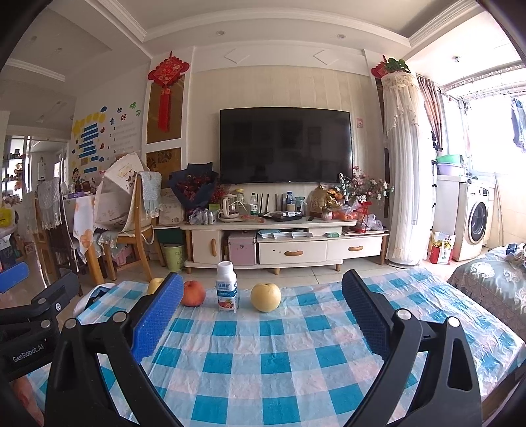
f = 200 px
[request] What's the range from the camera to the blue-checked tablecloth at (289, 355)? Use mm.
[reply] Maybe 335 millimetres.
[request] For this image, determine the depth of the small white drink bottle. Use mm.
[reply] Around 475 millimetres.
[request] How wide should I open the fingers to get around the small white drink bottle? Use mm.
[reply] I'd say 55 millimetres.
